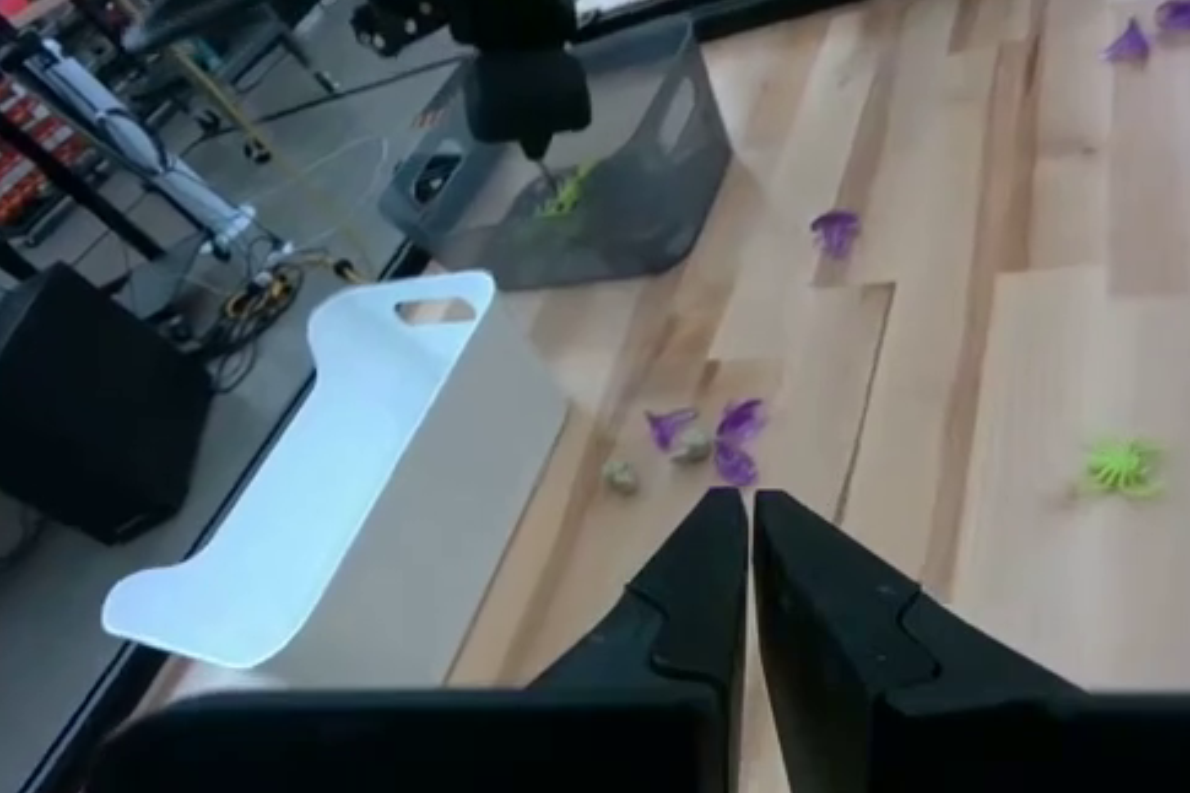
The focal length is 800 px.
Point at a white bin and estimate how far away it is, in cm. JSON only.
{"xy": [322, 597], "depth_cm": 28.1}
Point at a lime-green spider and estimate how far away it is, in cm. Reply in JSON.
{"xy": [1124, 460], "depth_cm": 26.7}
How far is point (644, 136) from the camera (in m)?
0.402
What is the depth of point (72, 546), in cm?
234.7
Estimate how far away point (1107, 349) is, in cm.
29.7
